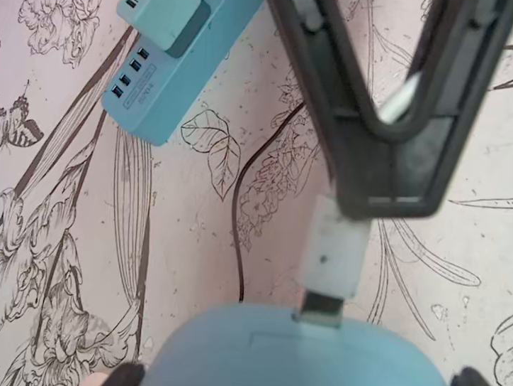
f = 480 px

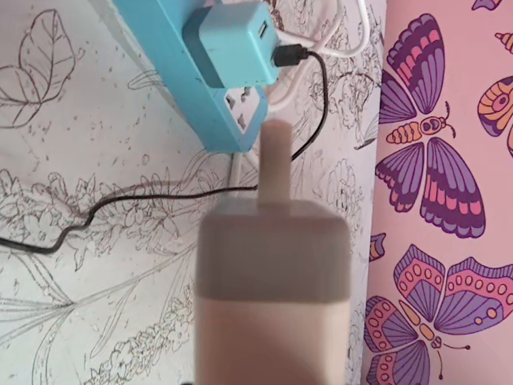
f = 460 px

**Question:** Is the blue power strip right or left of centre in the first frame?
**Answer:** Left.

